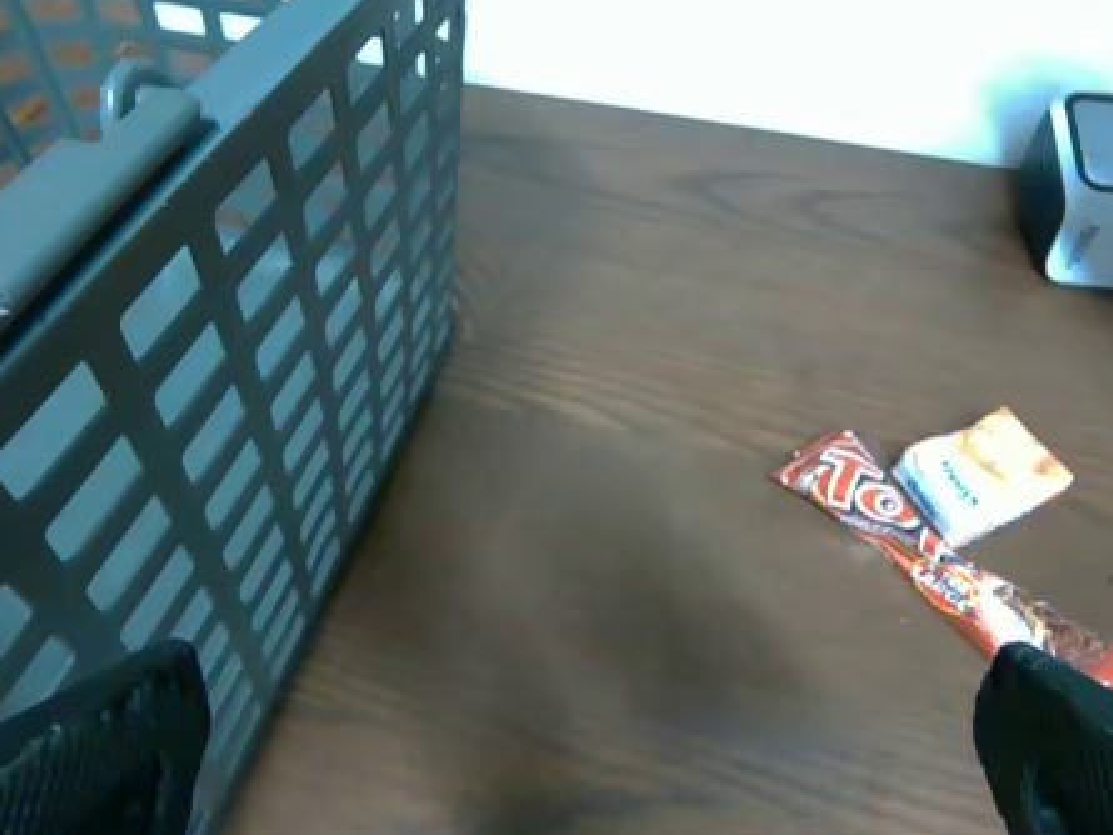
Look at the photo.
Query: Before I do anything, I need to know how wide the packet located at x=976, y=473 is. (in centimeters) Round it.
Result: 5 centimeters
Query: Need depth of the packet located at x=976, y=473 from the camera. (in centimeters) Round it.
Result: 41 centimeters
